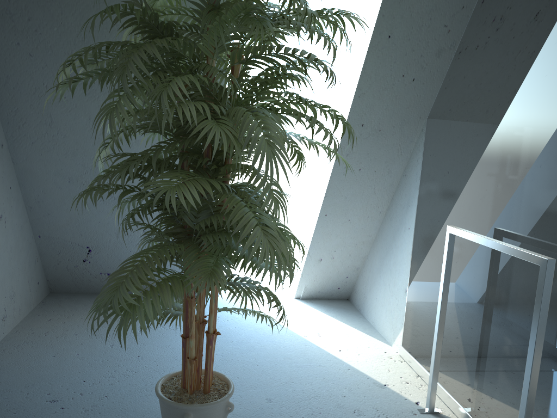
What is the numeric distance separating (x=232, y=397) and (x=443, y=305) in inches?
40.8

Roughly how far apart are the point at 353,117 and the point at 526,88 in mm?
942

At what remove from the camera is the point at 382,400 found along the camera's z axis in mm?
2277

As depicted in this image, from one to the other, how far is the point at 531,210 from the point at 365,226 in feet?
4.91

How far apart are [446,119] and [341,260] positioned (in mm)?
1371

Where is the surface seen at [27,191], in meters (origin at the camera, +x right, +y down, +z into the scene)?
(-1.45, -0.10, 2.78)

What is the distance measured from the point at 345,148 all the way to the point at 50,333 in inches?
78.0

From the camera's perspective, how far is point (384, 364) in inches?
105

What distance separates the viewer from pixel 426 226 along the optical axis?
2.58 meters

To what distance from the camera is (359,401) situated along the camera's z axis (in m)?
2.25

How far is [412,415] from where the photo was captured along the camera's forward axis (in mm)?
2167

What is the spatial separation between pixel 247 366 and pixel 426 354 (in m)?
0.93

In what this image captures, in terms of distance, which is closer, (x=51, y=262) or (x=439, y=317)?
(x=439, y=317)

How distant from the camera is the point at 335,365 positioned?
261 centimetres

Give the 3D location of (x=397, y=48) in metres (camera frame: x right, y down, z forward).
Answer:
(0.58, -0.78, 2.35)

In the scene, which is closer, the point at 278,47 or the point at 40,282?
the point at 278,47

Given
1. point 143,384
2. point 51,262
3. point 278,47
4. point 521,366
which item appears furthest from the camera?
point 51,262

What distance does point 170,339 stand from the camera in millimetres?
2788

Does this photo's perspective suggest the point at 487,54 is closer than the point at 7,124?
Yes

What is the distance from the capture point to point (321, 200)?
10.0ft

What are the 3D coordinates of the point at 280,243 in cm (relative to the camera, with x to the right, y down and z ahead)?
(1, 9, 130)

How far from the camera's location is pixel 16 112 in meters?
2.43

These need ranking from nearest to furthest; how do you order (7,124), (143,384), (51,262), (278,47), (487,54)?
1. (278,47)
2. (487,54)
3. (143,384)
4. (7,124)
5. (51,262)
